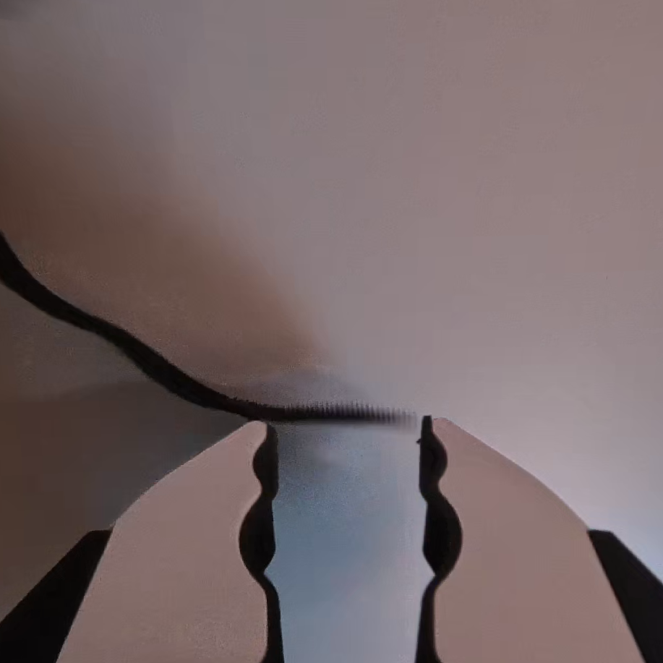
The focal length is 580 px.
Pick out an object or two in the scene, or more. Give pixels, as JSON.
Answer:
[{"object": "thin black cord", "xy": [40, 294]}]

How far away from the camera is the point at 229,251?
17.1 centimetres

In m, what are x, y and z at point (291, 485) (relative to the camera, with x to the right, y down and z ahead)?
(-0.012, 0.047, 0.168)

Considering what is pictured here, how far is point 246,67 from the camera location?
0.17m

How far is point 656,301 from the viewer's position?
0.588 feet

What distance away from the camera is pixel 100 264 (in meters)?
0.17

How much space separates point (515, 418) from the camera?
174 mm

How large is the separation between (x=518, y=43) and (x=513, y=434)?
108 millimetres

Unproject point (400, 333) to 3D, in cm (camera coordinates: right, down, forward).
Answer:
(2.0, 0.3, 17.3)

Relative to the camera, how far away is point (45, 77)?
0.17 m

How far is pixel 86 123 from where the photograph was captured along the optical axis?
0.17 meters

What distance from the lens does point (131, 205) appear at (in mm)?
170
